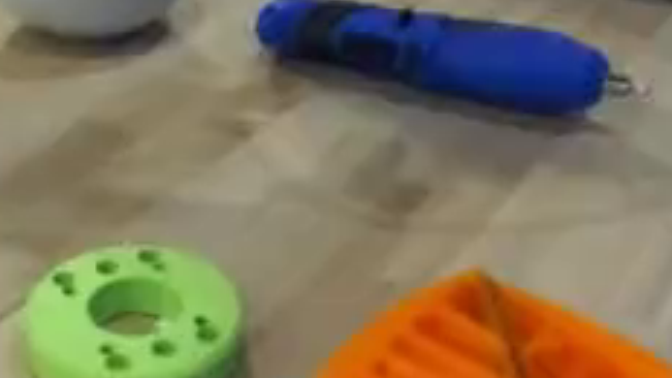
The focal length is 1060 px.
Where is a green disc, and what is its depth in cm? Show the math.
Pixel: (135, 309)
Endpoints: (24, 330), (240, 330)
Span in pixels = 240 − 24 = 216 px
Physical span ≈ 8.5 cm
Distance = focal length × physical span ÷ span in pixels = 1060 × 8.5 ÷ 216 = 41.7 cm
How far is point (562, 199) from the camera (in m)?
0.542
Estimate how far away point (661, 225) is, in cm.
52.5
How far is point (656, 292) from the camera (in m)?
0.481
